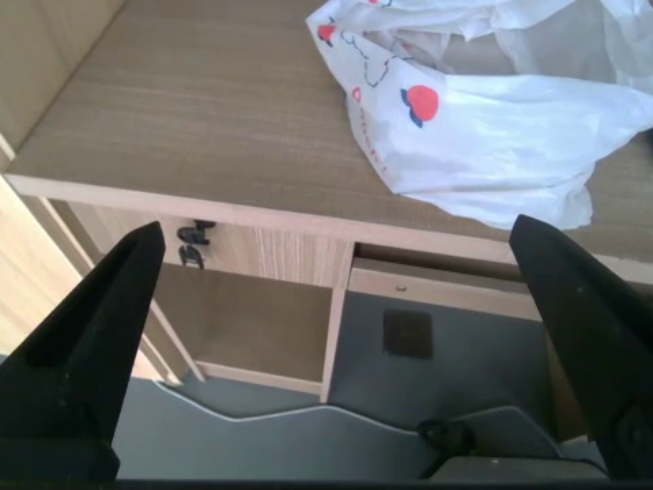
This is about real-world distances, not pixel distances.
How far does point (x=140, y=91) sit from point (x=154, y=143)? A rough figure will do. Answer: 0.08 m
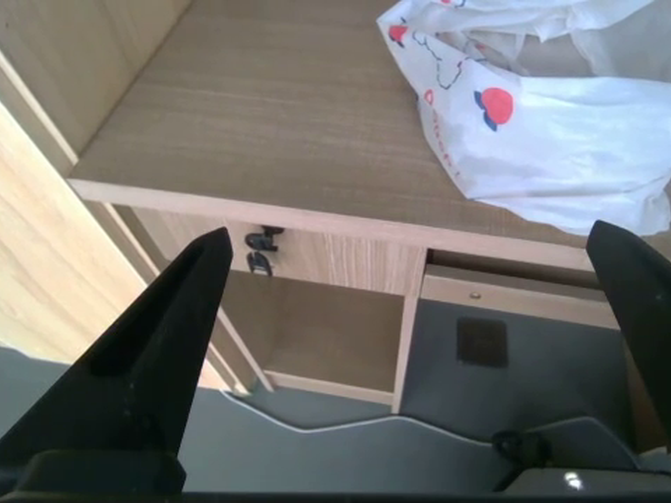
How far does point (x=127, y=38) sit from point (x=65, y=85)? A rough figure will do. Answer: 0.10 m
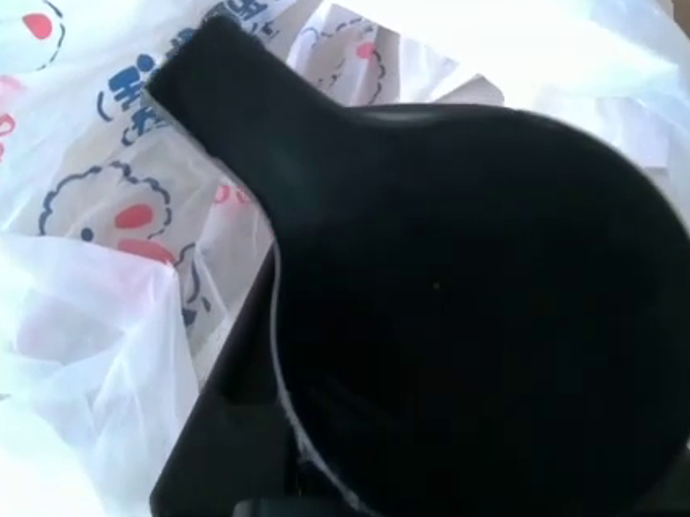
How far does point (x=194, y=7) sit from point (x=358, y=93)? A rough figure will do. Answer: 0.10 m
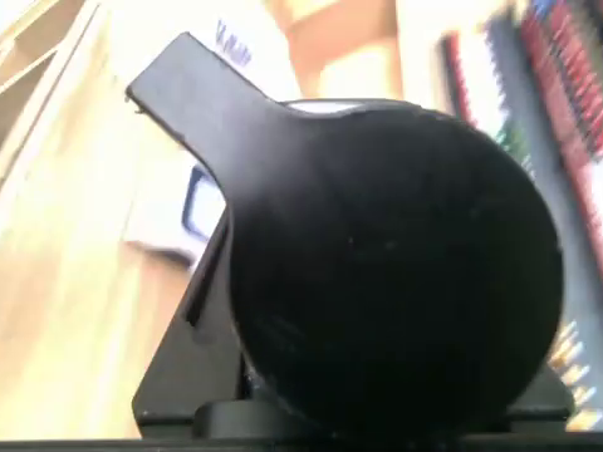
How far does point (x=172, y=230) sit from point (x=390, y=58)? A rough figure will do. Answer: 0.67 m
